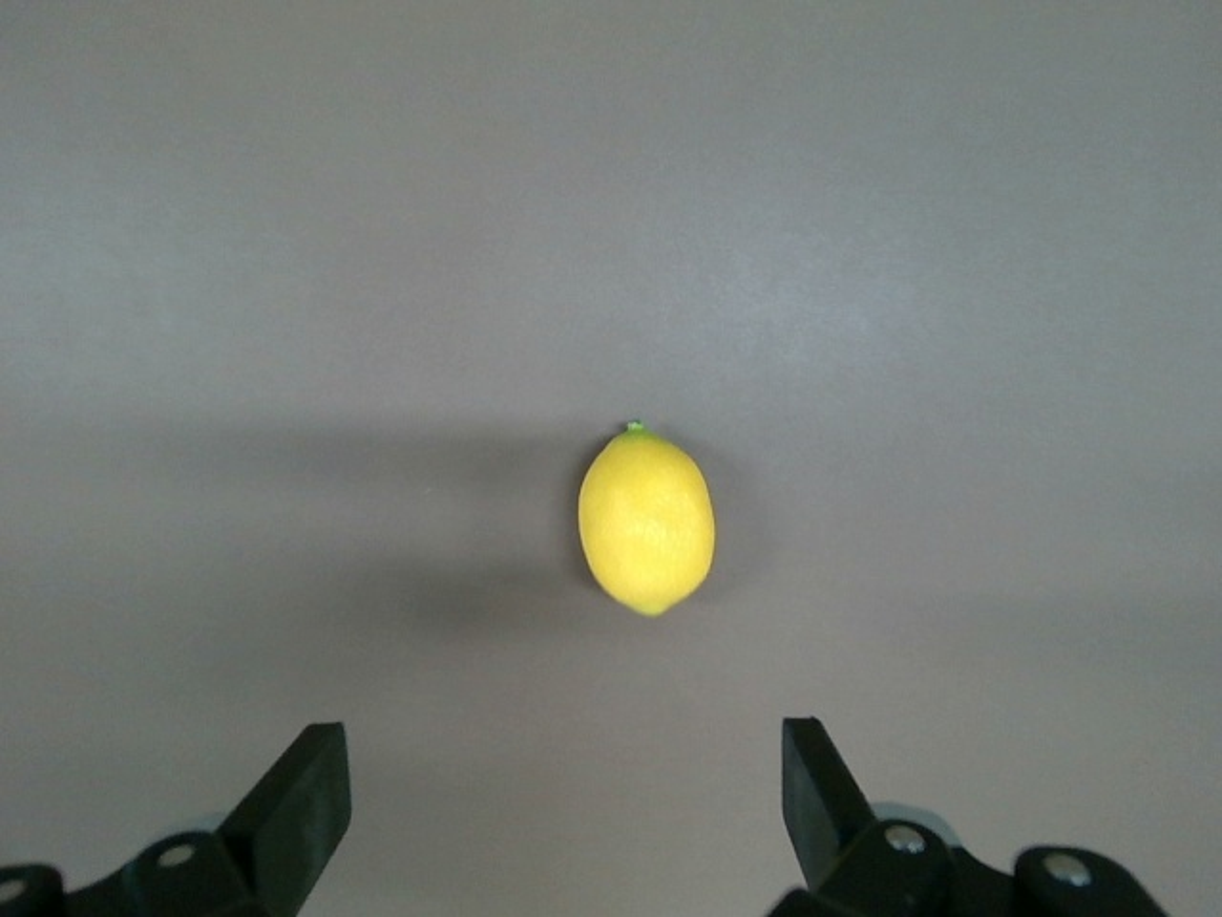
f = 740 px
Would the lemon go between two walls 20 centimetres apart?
Yep.
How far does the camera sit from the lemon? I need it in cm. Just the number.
34.5
